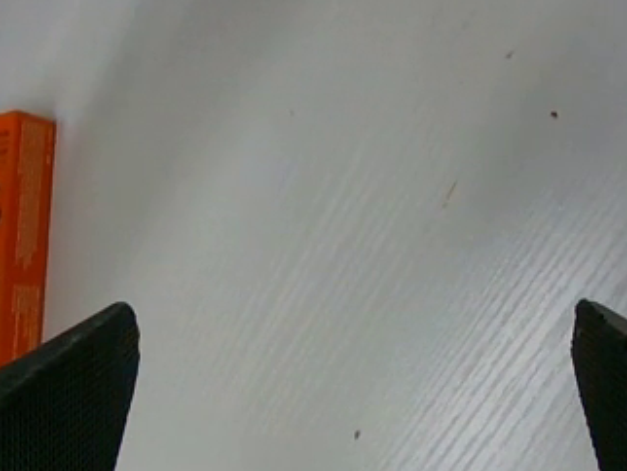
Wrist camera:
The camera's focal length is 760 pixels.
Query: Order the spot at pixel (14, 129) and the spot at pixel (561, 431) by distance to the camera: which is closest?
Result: The spot at pixel (561, 431).
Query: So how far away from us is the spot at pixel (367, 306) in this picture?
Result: 29.2 cm.
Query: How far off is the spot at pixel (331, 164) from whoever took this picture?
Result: 31.1 cm.
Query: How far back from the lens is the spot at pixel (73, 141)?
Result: 41.3 cm.
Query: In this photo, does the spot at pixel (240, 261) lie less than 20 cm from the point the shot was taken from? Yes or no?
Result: No.
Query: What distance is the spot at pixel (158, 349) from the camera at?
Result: 35.5 cm.
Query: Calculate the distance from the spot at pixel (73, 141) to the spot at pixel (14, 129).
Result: 3.0 cm.
